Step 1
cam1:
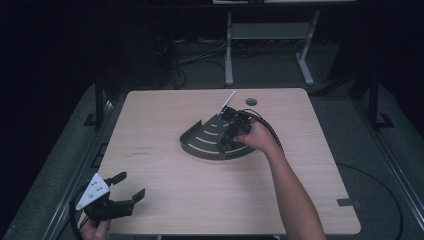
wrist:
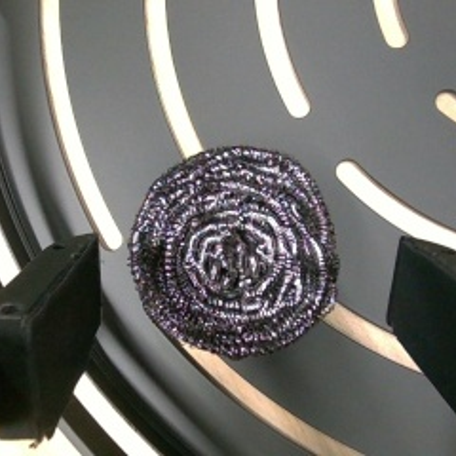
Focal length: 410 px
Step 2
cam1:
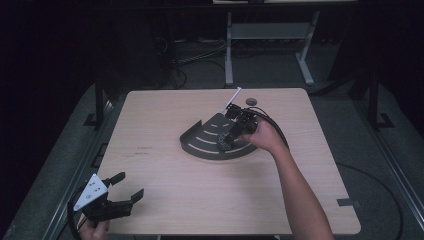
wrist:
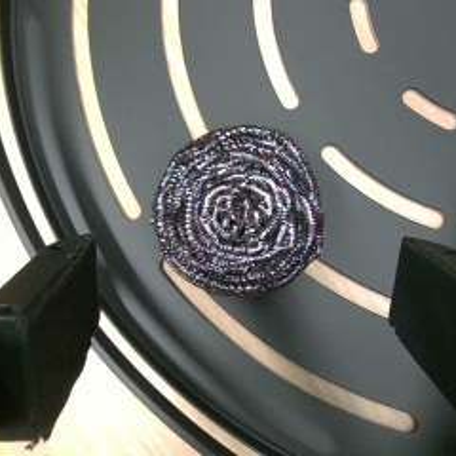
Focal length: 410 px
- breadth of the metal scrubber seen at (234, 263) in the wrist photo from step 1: 5.5 cm.
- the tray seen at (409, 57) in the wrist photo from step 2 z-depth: 17.1 cm.
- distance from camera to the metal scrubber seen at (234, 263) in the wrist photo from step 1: 10.8 cm.
